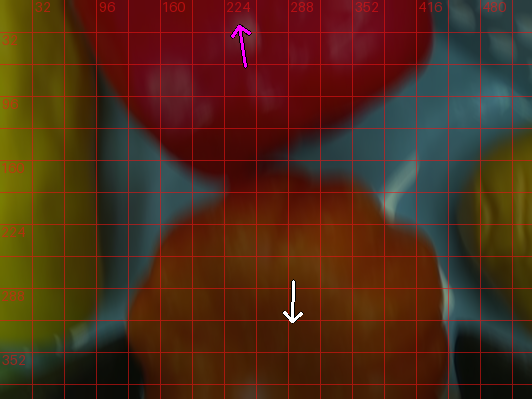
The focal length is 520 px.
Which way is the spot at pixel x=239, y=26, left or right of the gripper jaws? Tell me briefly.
From what I can see, left.
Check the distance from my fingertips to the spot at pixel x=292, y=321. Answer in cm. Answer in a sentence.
Distance is 4.3 cm.
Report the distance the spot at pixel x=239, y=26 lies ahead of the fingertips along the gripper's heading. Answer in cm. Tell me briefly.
Estimated 1.3 cm.
